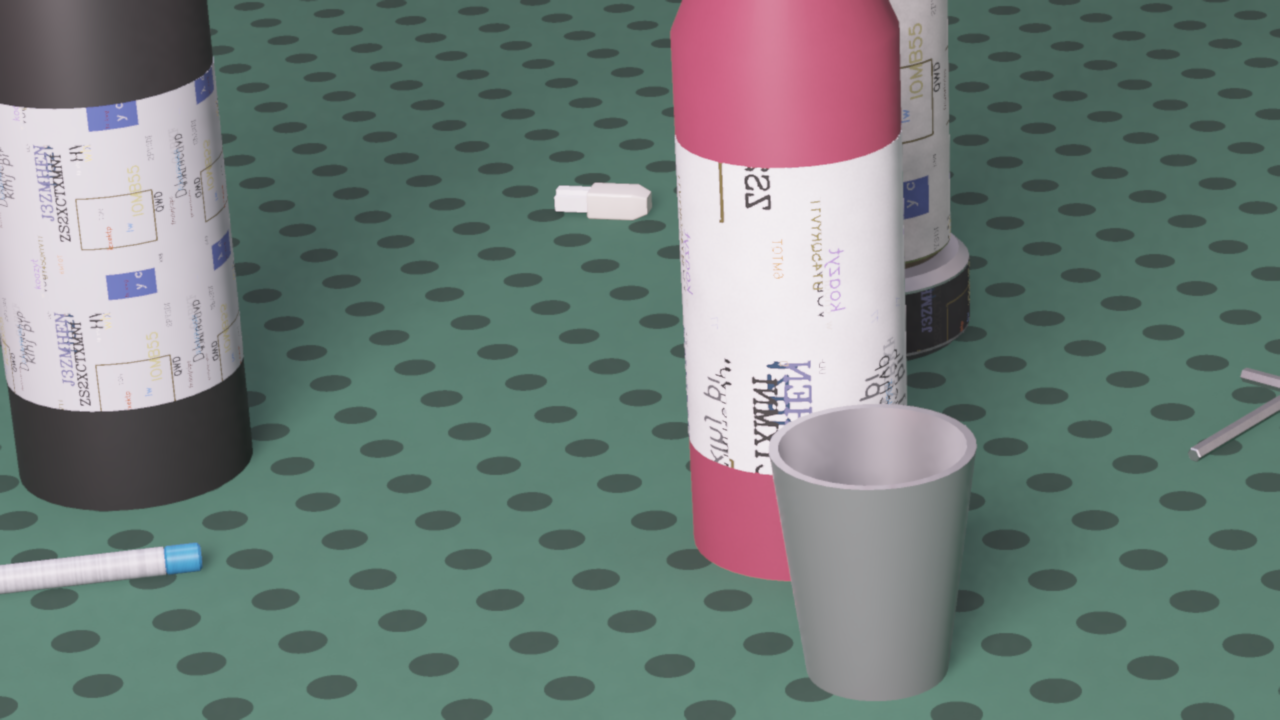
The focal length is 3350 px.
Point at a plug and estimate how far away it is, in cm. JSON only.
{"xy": [605, 201], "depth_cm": 148.1}
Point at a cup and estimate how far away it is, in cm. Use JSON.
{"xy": [874, 542], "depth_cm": 103.9}
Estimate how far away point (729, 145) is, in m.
1.09
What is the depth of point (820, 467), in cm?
108.7
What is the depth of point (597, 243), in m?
1.46
